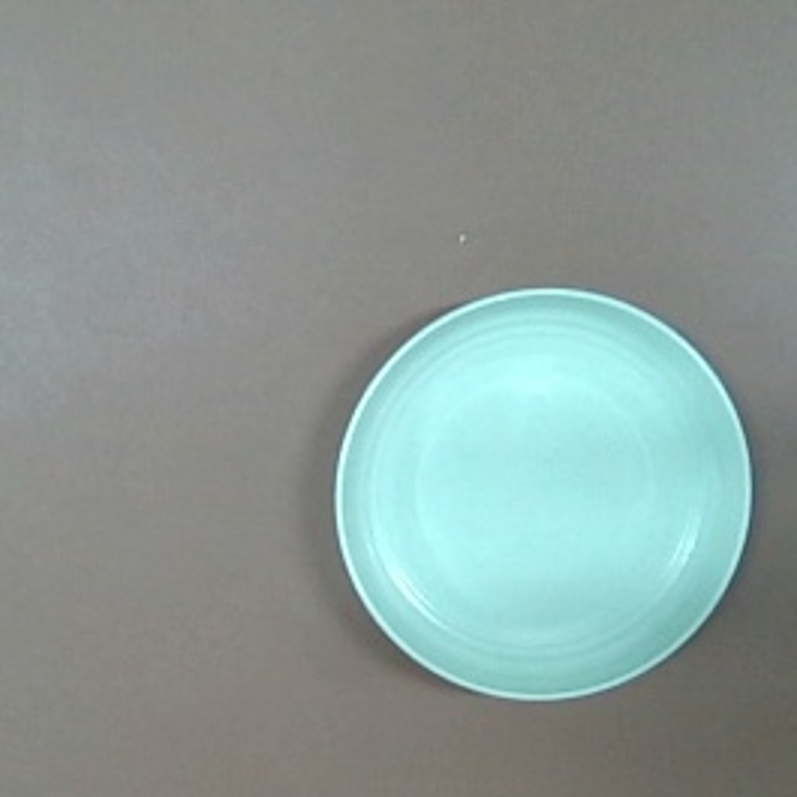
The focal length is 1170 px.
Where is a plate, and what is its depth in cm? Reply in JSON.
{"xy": [545, 455], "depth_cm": 53.6}
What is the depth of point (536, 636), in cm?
54.4
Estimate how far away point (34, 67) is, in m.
0.520
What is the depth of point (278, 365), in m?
0.539
